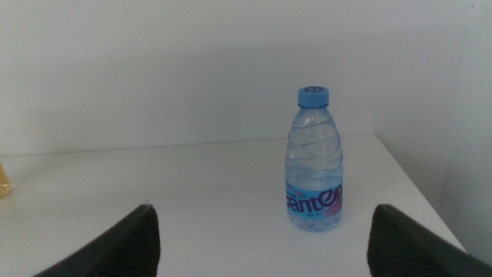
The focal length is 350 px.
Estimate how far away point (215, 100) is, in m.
0.636
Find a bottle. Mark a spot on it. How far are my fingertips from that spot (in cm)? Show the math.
Where the fingertips would meet: pixel (265, 231), depth ≈ 11.9 cm
Bottle: pixel (315, 155), depth ≈ 36.8 cm
Ahead = object depth − fingertip depth = 36.8 − 11.9 = 24.9 cm
Right of the fingertips ≈ 6.7 cm
Down from the fingertips ≈ -1.4 cm
Total distance = √(ahead² + right² + down²) = √(24.9² + 6.7² + (-1.4)²) = 25.8 cm
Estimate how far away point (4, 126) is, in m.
0.661
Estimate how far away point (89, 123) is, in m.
0.658
